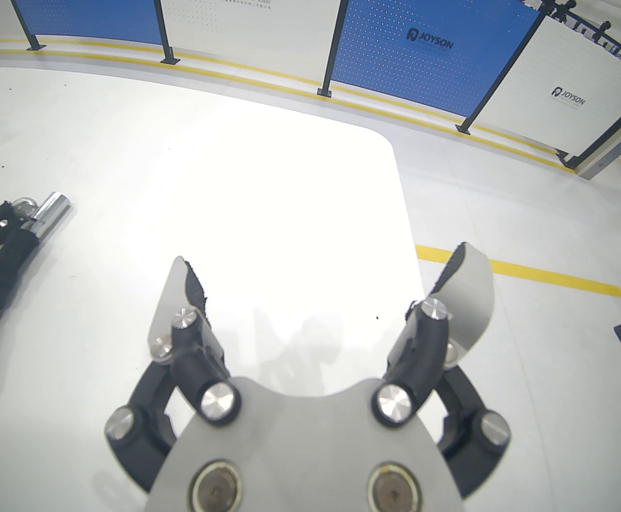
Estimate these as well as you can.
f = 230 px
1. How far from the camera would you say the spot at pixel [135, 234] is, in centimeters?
About 23.0 centimeters.
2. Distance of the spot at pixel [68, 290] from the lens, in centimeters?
About 19.1 centimeters.
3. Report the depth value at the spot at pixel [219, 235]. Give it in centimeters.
About 24.7 centimeters.
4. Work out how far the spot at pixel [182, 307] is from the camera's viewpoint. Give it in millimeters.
About 90 millimeters.
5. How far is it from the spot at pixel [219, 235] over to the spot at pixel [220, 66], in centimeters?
About 261.3 centimeters.
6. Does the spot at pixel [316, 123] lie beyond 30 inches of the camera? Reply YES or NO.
NO.
